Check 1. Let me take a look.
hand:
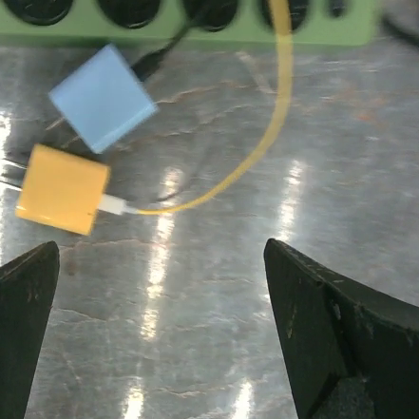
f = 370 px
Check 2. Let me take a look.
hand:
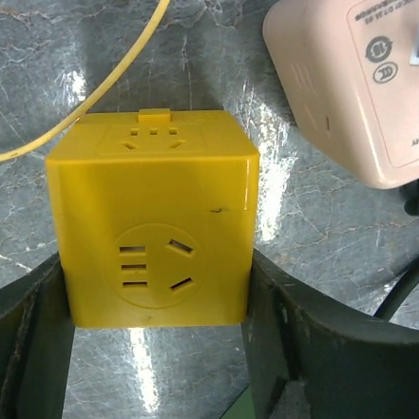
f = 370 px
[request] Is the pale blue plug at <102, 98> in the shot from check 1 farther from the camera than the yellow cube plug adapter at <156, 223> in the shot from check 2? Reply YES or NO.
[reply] YES
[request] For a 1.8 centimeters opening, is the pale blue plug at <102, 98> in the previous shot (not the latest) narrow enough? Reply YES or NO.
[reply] NO
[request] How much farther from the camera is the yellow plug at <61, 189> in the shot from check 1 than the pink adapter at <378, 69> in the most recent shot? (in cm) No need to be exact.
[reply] 11
